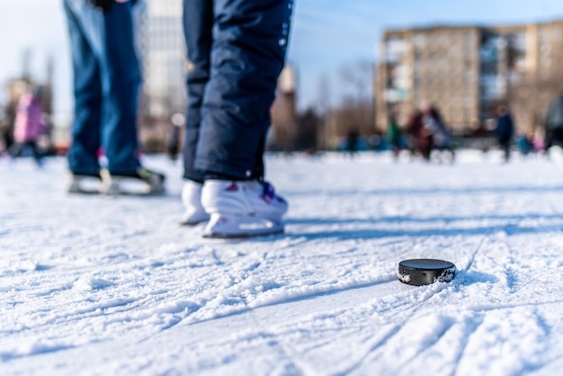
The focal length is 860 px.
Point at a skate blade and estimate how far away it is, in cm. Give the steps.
Location: (240, 235)
Edge pixels: (202, 237), (284, 231)
Size in pixels = sqrt((284 - 202)^2 + (237 - 231)^2) = 82 px
True size: about 24.5 cm
Distance from the camera = focal length * true size / size in pixels = 860 * 24.5 / 82 = 257.0 cm
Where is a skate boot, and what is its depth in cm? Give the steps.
Location: (242, 209)
Edge pixels: (201, 203), (284, 213)
Size in pixels = sqrt((284 - 201)^2 + (213 - 203)^2) = 84 px
True size: about 25.2 cm
Distance from the camera = focal length * true size / size in pixels = 860 * 25.2 / 84 = 258.0 cm
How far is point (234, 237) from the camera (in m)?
2.57
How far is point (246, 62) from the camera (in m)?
2.54
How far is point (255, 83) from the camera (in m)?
2.56
